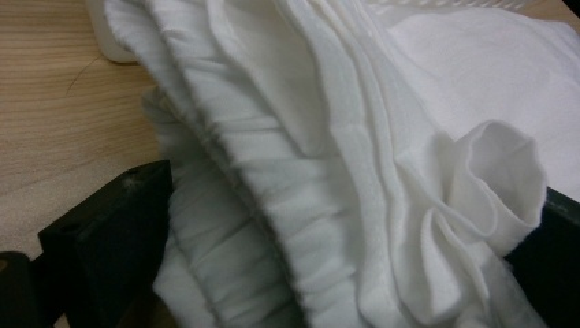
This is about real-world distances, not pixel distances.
**Measure the straight-line distance from the point at (413, 269) to the point at (209, 223).**
5.2 centimeters.

**Say whether the point at (78, 86) sits closer to the lens than the point at (401, 306) does. True or false?**
False.

**When you look at this photo, can you tell me which of the two, the point at (308, 108) or the point at (41, 126), is positioned farther away from the camera that took it?**
The point at (41, 126).

**In this picture, how far from the camera is the point at (209, 223)?**
7.9 centimeters.

**Tell me the distance from the viewpoint to the point at (413, 269).**
6.7 centimeters.

**what depth is the point at (177, 43) at**
7.4 centimeters.

